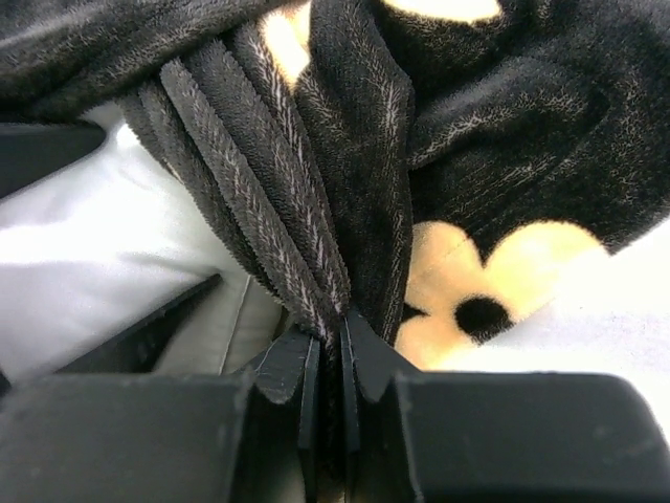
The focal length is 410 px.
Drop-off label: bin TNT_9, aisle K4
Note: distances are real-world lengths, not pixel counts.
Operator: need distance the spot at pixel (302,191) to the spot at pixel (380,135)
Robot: It comes to 4.2 centimetres.
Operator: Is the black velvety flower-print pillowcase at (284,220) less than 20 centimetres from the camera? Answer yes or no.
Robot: yes
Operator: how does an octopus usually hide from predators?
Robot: It changes its skin colour and texture to blend in with its surroundings.
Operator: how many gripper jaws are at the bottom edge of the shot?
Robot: Two jaws
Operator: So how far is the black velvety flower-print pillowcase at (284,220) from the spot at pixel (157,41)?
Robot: They're about 7.7 centimetres apart.
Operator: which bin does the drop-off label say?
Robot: The label says bin TNT_9.
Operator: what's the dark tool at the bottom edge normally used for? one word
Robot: Gripping
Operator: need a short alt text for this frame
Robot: Gripper pinching black floral plush fabric
